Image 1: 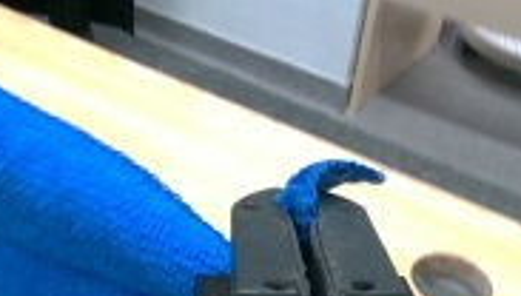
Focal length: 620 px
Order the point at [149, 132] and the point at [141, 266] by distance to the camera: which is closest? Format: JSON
{"estimate": "point at [141, 266]"}

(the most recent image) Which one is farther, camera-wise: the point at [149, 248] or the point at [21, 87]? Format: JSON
{"estimate": "point at [21, 87]"}

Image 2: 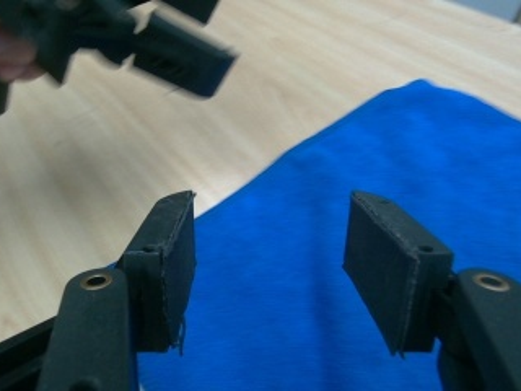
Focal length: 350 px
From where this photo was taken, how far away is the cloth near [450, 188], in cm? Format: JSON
{"estimate_cm": 22.3}

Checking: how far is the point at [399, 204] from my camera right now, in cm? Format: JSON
{"estimate_cm": 21.6}

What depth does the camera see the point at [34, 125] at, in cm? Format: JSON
{"estimate_cm": 27.2}

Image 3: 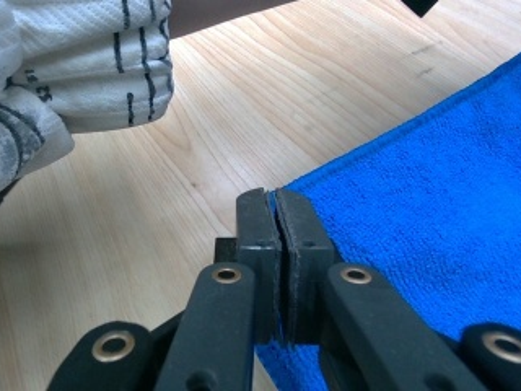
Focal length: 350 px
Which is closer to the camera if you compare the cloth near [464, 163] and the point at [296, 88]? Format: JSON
{"estimate": "cloth near [464, 163]"}

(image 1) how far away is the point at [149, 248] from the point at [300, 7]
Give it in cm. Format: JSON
{"estimate_cm": 159.3}

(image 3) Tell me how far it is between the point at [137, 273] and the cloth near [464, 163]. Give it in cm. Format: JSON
{"estimate_cm": 17.9}

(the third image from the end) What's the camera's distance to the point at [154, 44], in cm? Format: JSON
{"estimate_cm": 193.3}

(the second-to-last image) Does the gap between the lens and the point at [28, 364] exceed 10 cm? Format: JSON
{"estimate": false}

